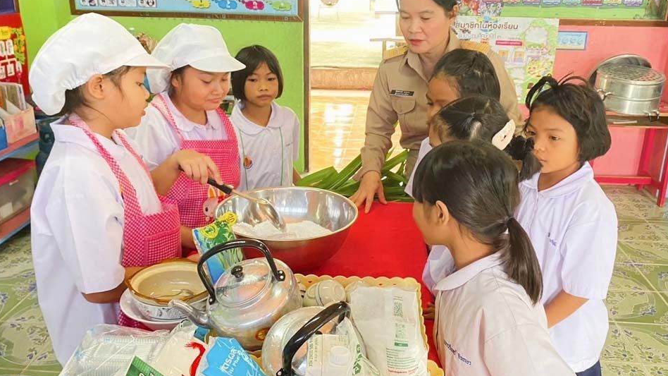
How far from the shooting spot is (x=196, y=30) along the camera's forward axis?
1.74m

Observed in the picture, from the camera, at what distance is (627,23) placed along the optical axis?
4045mm

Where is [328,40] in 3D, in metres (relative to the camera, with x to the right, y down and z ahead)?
(-0.14, -3.37, 12.34)

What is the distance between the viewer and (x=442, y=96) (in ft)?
5.63

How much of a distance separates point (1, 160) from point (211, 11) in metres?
1.83

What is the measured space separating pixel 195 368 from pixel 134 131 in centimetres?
116

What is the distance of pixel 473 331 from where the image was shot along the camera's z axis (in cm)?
104

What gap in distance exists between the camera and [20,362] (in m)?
2.39

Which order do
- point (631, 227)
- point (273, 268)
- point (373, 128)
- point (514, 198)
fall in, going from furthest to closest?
point (631, 227), point (373, 128), point (514, 198), point (273, 268)

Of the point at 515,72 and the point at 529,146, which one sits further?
the point at 515,72

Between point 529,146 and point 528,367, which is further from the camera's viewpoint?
point 529,146

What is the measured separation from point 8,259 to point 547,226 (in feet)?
10.4

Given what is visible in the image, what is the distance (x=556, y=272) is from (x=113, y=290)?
3.64 feet

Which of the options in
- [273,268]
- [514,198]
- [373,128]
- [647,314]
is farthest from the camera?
[647,314]

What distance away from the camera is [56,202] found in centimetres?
123

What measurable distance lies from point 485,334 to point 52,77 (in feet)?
3.56

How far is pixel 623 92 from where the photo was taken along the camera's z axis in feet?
12.6

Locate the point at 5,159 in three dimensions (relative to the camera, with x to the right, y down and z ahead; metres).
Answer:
(-2.18, -0.19, 3.63)

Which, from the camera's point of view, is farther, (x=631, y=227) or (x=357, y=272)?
(x=631, y=227)

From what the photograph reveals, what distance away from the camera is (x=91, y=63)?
1260 mm

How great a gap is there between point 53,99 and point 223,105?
2736mm

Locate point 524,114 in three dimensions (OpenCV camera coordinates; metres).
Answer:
(1.49, -0.57, 4.20)

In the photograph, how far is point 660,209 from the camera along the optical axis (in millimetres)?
4129
